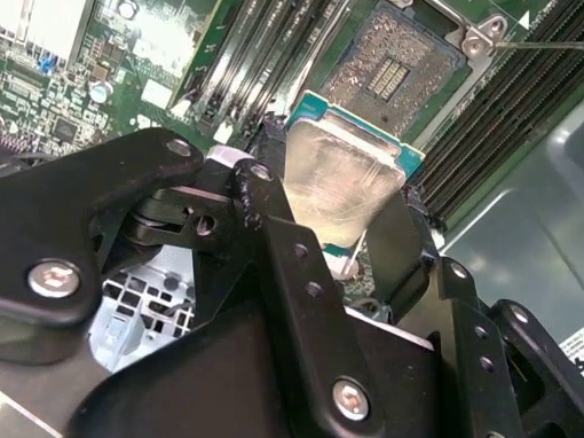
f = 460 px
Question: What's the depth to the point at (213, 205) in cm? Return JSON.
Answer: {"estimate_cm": 10.5}

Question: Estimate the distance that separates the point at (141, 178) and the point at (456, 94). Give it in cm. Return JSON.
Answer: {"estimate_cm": 18.1}

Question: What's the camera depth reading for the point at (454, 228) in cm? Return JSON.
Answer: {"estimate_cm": 27.0}

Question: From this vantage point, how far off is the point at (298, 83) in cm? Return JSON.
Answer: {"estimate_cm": 22.3}

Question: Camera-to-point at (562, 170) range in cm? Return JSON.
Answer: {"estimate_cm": 21.9}

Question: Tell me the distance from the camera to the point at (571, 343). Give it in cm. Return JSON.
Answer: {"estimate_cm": 17.6}

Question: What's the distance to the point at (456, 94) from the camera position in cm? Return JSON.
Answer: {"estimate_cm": 22.1}

